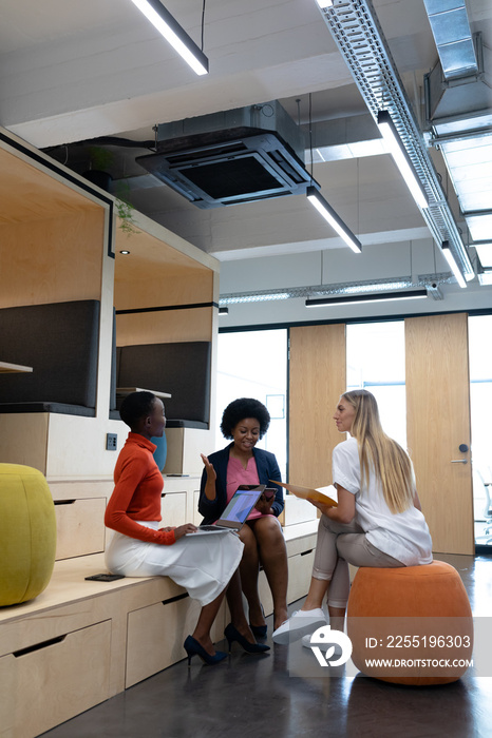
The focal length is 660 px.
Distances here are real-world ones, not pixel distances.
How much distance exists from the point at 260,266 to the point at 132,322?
2.66 metres

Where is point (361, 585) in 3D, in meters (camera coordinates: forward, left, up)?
(2.87, -0.50, -0.95)

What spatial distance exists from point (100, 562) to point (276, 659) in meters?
1.06

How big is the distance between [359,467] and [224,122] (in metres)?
2.53

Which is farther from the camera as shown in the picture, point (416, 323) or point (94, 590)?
point (416, 323)

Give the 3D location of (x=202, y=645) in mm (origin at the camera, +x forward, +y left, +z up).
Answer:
(2984, 199, -1258)

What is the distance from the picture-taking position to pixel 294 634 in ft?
10.9

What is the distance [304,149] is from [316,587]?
11.1ft

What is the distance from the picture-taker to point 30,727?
7.11ft

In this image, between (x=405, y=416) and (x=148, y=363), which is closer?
(x=148, y=363)

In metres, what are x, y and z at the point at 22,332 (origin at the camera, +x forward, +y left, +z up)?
(4.93, 1.67, 0.27)

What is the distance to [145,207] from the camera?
22.5ft

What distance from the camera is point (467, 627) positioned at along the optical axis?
273 cm

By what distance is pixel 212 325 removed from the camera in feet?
21.4

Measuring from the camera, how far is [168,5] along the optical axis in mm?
3771

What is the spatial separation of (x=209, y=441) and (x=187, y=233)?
86.1 inches

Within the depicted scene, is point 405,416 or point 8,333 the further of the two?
point 405,416

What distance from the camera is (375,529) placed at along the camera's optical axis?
298 centimetres

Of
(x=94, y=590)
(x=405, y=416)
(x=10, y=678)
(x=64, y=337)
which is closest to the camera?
(x=10, y=678)

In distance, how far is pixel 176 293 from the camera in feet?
22.2

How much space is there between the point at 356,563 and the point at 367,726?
2.69 feet

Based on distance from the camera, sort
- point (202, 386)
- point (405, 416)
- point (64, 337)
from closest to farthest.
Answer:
point (64, 337) → point (202, 386) → point (405, 416)

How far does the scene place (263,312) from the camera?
930 cm
